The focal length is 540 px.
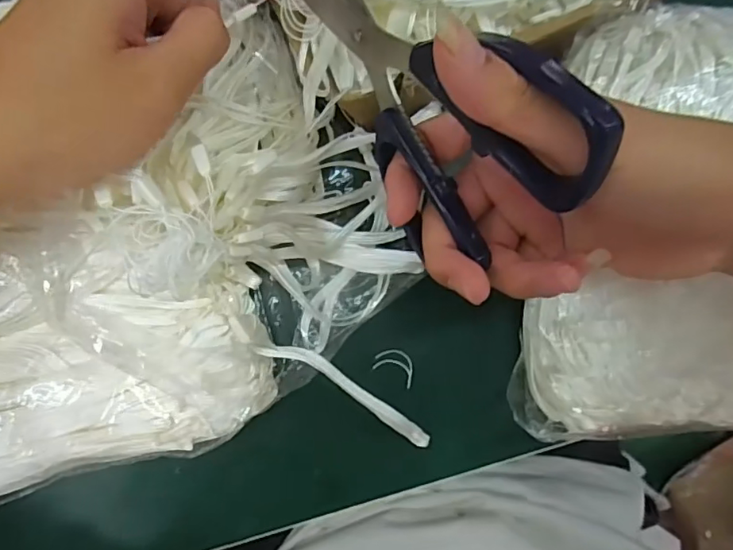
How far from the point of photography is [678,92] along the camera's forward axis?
25.7cm

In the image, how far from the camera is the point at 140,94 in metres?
0.177

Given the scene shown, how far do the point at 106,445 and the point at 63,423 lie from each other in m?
0.021

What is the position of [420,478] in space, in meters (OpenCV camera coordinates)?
(0.026, 0.107, 0.288)

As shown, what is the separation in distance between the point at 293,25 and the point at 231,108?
5.0 centimetres

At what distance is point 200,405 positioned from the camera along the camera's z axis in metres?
0.225

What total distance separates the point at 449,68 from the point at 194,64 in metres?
0.091

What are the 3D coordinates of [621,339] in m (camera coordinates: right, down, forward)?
(0.119, 0.031, 0.277)

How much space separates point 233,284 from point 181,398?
2.25 inches

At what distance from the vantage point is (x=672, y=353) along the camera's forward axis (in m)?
0.286

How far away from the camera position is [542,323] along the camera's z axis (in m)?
0.282

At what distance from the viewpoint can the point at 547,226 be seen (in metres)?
0.242

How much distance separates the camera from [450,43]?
159mm

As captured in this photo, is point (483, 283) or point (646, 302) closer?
point (483, 283)

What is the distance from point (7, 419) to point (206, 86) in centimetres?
16.2

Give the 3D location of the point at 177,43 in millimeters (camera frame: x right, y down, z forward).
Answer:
(-68, -82, 182)

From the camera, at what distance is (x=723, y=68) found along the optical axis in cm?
25.6

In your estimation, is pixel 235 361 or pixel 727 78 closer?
pixel 235 361

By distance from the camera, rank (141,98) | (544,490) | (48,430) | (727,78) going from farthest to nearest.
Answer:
(544,490) → (727,78) → (48,430) → (141,98)

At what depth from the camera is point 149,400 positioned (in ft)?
0.720

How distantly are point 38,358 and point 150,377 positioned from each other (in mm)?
48

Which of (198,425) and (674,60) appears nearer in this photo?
(198,425)

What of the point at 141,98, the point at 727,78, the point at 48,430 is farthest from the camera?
the point at 727,78
